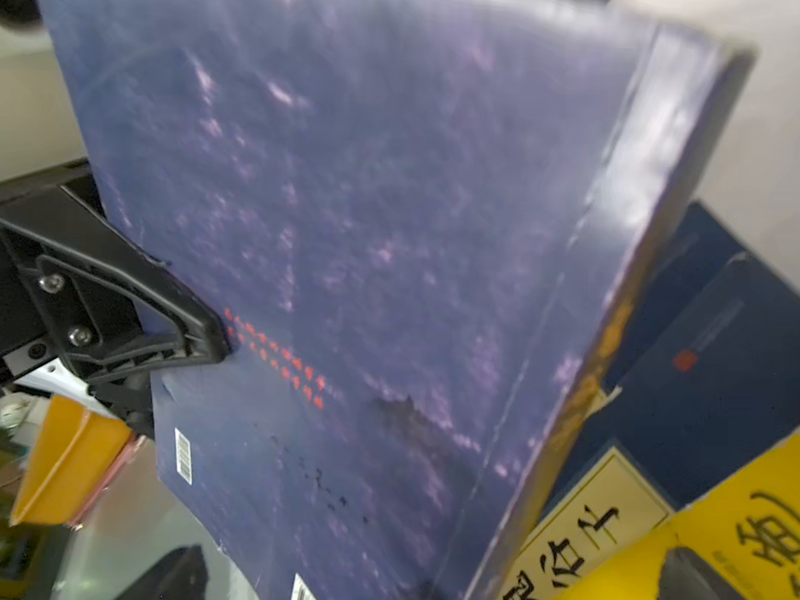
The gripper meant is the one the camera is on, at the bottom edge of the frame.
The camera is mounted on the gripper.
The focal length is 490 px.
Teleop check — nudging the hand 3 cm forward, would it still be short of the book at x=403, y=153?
No.
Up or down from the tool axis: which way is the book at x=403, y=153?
Up.
